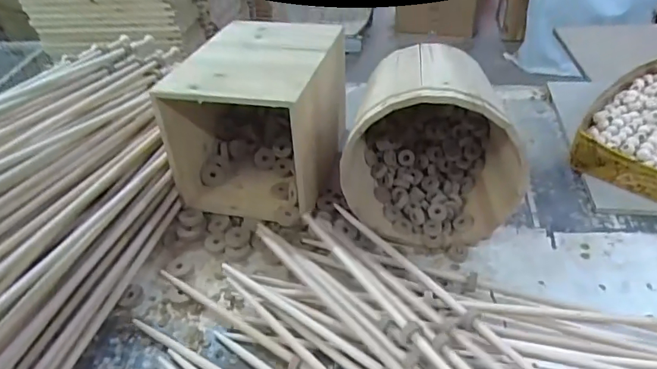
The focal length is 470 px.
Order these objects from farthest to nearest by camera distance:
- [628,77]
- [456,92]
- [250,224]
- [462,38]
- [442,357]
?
1. [462,38]
2. [628,77]
3. [250,224]
4. [456,92]
5. [442,357]

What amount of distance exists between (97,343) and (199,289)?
13.0cm

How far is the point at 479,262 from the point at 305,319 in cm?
25.1

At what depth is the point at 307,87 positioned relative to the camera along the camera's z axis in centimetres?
59.7

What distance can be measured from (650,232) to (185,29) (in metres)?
1.080

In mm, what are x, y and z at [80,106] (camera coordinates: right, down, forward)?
(-377, -118, 712)

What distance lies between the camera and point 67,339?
513 millimetres

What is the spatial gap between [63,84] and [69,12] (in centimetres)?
55.1

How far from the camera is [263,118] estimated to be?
78.4 centimetres

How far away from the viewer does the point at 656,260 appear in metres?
0.605

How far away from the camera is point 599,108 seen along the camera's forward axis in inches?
31.74

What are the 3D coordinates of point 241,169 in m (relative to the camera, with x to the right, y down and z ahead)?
(-0.141, -0.024, 0.757)

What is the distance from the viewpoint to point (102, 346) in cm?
55.7

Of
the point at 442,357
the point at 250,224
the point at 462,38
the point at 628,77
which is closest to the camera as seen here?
the point at 442,357

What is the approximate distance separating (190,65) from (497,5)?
2191 mm

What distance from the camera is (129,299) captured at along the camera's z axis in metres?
0.598

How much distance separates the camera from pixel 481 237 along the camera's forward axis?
24.80 inches

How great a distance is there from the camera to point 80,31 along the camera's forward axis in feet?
3.880

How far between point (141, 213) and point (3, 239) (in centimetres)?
16.6

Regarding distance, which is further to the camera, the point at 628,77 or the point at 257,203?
the point at 628,77

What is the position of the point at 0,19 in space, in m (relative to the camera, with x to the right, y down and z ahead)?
(-1.626, -0.815, 2.324)

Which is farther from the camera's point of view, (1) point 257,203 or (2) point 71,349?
(1) point 257,203

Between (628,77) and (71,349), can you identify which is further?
(628,77)
